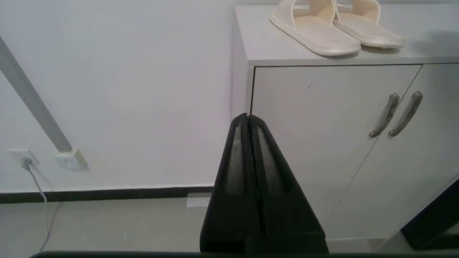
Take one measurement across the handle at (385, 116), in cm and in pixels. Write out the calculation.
Real size ≈ 9.4 cm
Endpoints: (374, 137), (397, 94)
Apparent size = √((397 - 374)² + (137 - 94)²) = 49 px
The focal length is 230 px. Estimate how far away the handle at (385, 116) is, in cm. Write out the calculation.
Distance = focal length × real size / apparent size = 230 × 9.4 / 49 = 44.1 cm
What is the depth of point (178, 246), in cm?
90.9
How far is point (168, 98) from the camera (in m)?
0.737
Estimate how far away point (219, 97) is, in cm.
74.0
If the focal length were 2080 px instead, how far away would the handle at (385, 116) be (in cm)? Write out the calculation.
Distance = focal length × real size / apparent size = 2080 × 9.4 / 49 = 399.0 cm
